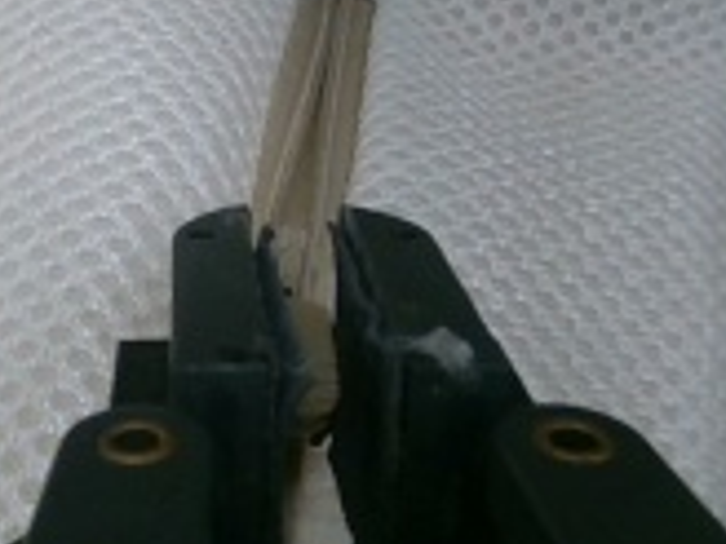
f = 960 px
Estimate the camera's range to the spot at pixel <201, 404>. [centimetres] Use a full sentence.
Measured from the camera, the spot at pixel <201, 404> is 7.6cm away.
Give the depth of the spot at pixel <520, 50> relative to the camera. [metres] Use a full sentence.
Looking through the camera, the spot at pixel <520, 50> is about 0.165m away.
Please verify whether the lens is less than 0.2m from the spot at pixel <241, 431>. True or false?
True
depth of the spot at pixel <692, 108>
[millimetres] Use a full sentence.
The spot at pixel <692, 108> is at a depth of 167mm.
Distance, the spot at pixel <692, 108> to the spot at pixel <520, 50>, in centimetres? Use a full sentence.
The actual distance between the spot at pixel <692, 108> and the spot at pixel <520, 50> is close to 3.0cm.
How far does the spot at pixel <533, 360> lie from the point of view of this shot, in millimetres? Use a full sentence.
The distance from the camera to the spot at pixel <533, 360> is 145mm.
